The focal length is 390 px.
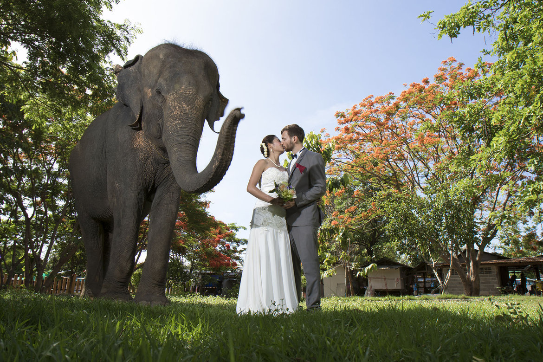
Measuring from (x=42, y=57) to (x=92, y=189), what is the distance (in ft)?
16.9

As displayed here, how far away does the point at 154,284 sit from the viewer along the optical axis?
4.32 m

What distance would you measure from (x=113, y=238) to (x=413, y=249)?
17.6 m

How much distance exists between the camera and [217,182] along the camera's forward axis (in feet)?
10.9

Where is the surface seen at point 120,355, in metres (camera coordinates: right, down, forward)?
(-0.46, 0.53, 1.19)

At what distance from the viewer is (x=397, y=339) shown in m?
1.78

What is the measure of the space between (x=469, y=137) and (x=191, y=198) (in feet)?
35.4

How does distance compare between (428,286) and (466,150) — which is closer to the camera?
(466,150)

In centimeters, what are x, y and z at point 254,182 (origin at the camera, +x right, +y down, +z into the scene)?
(-19, 2, 439)

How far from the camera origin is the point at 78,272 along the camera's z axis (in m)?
25.7

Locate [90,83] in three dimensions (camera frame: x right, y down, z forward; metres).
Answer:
(-4.39, -2.36, 9.53)

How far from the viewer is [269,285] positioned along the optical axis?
399 centimetres

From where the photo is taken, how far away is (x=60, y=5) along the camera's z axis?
7.59 meters

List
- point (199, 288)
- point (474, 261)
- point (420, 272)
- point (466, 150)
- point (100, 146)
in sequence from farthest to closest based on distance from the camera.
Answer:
point (420, 272) > point (199, 288) > point (474, 261) > point (466, 150) > point (100, 146)

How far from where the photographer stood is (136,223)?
4543 millimetres

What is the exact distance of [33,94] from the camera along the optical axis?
1017 cm

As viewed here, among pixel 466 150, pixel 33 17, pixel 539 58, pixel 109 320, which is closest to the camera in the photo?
pixel 109 320

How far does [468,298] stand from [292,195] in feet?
38.5

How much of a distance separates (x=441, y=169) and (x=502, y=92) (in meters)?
4.38

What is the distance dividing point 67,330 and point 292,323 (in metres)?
1.15

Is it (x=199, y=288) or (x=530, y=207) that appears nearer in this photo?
(x=530, y=207)

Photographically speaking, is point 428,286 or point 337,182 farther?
point 428,286

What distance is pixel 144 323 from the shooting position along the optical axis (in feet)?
7.44
